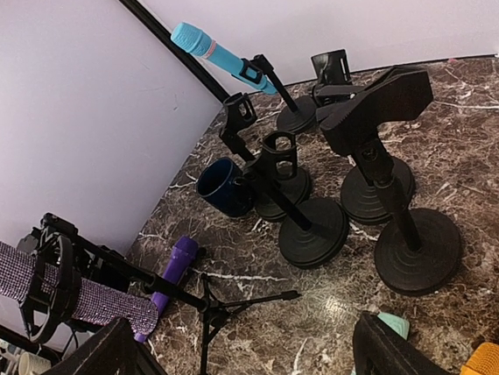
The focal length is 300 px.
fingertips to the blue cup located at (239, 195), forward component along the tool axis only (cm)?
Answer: About 41 centimeters, forward only.
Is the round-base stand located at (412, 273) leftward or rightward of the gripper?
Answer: From what I can see, right.
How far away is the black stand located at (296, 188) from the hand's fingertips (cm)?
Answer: Distance is 41 centimeters.
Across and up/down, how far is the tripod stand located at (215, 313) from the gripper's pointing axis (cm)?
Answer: Go 4 centimeters left and 25 centimeters down.
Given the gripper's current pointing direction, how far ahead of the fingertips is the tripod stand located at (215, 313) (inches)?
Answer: About 9 inches along the axis.
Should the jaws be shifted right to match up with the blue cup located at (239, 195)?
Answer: no
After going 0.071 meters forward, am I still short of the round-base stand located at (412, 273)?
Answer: yes
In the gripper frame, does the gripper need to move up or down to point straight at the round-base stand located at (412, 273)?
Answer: Move the gripper down.
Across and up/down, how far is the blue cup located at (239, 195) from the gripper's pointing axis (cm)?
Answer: Go 1 centimeter left and 16 centimeters down.
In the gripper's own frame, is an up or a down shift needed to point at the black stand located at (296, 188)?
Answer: The gripper should go down.
